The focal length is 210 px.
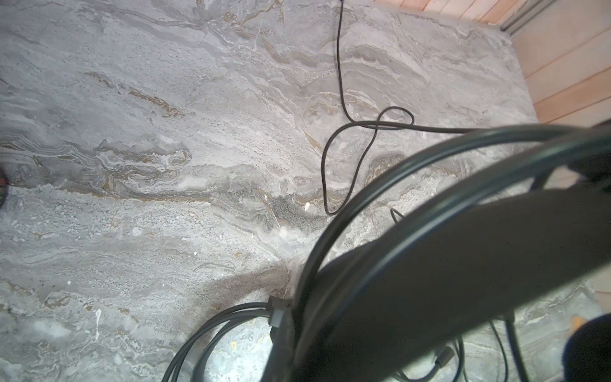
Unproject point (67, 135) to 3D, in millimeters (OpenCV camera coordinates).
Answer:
(-277, -69, 256)

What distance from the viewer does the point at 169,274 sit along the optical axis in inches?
10.10

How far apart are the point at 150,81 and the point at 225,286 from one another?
0.906ft

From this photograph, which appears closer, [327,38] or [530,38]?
[327,38]

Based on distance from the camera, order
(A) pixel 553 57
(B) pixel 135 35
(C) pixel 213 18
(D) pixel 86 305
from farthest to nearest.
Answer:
(A) pixel 553 57, (C) pixel 213 18, (B) pixel 135 35, (D) pixel 86 305

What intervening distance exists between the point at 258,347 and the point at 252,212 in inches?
6.22

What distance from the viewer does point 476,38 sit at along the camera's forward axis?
514mm

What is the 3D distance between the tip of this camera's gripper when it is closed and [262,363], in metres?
0.225

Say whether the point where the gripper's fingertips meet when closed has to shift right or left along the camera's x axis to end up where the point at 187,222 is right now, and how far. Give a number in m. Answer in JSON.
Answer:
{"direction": "left", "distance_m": 0.140}

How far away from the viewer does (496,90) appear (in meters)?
0.497

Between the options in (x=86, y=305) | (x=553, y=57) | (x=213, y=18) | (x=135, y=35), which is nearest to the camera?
(x=86, y=305)

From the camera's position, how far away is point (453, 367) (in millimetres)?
331

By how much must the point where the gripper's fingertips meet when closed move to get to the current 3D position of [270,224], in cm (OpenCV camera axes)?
(-3.9, -1.4, 20.5)

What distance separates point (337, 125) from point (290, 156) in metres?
0.100

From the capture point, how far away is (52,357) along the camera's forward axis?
8.51 inches

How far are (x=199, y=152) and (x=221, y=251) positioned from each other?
0.419 ft

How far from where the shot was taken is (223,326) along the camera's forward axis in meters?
0.244

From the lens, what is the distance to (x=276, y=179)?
1.029 ft

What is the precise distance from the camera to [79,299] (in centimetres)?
23.0

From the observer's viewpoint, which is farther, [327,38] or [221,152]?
[327,38]

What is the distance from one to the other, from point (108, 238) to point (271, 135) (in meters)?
0.234

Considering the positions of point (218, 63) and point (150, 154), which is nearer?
point (150, 154)

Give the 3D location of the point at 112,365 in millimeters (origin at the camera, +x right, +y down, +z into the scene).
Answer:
(-198, 167, 227)

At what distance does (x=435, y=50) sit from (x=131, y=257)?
64.7cm

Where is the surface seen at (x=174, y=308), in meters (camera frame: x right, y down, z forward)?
(-0.146, 0.122, 0.252)

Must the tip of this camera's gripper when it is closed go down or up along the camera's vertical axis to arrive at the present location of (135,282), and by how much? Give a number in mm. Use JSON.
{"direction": "down", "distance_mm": 41}

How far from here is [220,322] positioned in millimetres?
219
